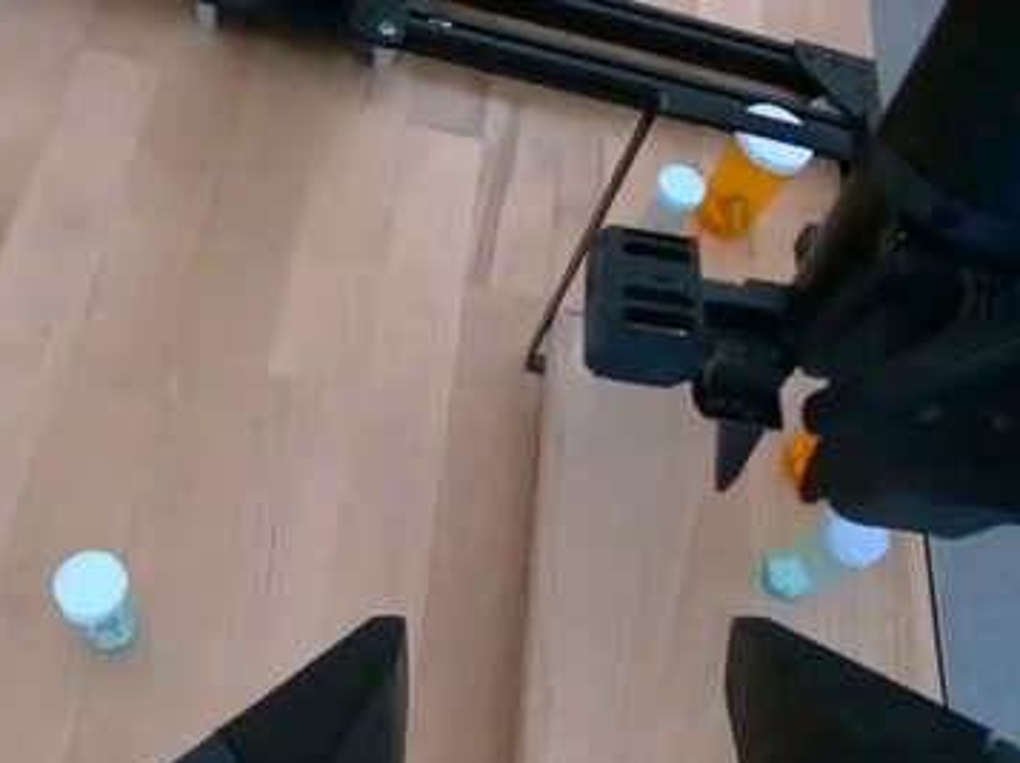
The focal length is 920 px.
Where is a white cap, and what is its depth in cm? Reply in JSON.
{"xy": [90, 575], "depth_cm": 35.0}
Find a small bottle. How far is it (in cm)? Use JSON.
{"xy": [681, 190], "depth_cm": 49.7}
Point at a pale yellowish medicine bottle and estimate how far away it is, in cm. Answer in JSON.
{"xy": [764, 161], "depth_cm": 51.7}
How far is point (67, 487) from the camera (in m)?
0.424
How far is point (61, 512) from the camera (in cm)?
41.8
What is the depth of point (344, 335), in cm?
48.8
